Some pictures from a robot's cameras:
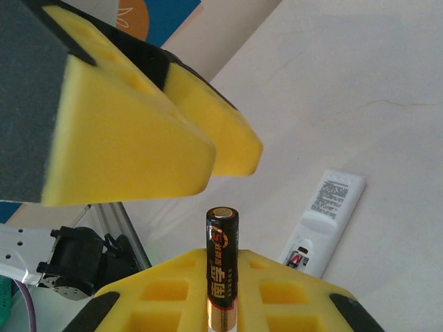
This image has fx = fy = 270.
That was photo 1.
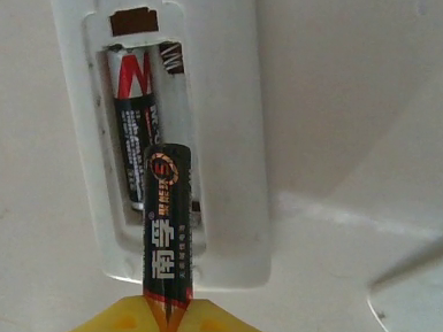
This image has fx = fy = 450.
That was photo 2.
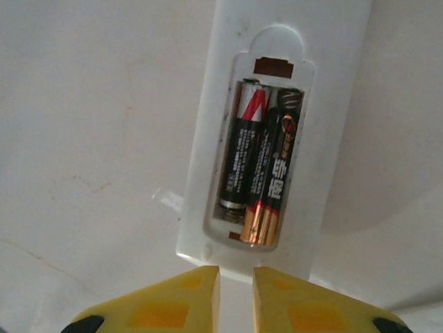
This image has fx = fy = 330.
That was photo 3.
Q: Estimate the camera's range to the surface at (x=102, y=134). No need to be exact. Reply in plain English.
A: About 15 centimetres.
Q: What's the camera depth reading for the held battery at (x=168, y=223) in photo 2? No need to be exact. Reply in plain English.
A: Depth: 9 centimetres.
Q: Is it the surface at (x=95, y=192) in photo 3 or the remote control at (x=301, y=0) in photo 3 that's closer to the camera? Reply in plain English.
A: The remote control at (x=301, y=0) in photo 3 is closest.
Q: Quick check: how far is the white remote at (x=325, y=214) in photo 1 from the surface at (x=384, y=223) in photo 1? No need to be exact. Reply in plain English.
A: Best guess: 6 centimetres.
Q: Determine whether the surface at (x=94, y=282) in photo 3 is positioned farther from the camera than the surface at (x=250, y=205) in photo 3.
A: Yep
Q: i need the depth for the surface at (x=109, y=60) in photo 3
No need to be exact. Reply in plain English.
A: Depth: 14 centimetres.
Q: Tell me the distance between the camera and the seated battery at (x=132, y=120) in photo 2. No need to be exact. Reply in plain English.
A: 11 centimetres or so.
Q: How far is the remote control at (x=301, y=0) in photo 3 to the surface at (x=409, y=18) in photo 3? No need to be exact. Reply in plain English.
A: 4 centimetres or so.
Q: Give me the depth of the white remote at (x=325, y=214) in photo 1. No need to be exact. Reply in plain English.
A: 31 centimetres or so.
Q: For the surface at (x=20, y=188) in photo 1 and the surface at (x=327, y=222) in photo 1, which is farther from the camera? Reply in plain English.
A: The surface at (x=327, y=222) in photo 1 is further.
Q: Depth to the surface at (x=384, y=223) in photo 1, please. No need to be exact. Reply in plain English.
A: Around 29 centimetres.
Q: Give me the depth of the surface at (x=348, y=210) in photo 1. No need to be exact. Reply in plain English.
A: The camera is 30 centimetres from the surface at (x=348, y=210) in photo 1.
